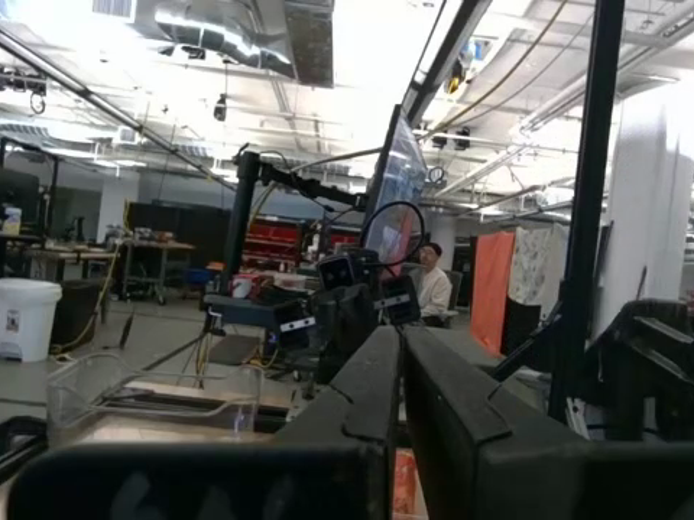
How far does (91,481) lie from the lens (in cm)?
3.6

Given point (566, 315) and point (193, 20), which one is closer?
point (566, 315)

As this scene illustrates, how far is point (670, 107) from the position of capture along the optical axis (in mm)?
3976

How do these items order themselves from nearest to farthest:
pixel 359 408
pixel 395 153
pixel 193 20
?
pixel 359 408, pixel 395 153, pixel 193 20

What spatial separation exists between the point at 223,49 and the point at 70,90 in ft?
7.524

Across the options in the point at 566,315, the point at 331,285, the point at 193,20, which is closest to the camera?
the point at 331,285

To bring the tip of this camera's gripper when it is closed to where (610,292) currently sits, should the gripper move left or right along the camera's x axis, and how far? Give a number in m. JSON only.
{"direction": "right", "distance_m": 2.468}

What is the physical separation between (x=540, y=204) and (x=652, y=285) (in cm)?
167.0

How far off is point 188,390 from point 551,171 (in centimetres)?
525.1

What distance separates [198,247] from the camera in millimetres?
5672

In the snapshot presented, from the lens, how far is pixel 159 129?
17.958 ft

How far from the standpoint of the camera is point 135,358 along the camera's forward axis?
3818 millimetres

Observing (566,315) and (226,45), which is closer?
(566,315)

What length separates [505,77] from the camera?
161.17 inches

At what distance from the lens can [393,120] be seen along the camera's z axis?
1.042 meters

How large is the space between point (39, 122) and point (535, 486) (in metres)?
6.550

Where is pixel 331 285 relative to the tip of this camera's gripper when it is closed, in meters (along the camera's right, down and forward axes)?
(-0.033, 0.013, 0.514)

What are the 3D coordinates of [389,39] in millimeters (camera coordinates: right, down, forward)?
(338, -1743, 3702)

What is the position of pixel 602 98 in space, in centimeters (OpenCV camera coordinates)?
(40.8, -25.8, 73.6)

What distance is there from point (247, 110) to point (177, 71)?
2.906ft

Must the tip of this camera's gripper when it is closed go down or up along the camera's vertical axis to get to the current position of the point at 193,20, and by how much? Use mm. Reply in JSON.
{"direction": "up", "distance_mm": 1806}

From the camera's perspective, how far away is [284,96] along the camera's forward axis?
4929 millimetres

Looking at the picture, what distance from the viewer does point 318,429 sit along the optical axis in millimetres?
61

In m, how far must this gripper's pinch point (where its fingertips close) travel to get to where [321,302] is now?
0.475

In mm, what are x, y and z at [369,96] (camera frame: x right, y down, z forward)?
(228, -1660, 4749)

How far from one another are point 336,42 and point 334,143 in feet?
5.580

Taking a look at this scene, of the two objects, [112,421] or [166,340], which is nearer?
[112,421]
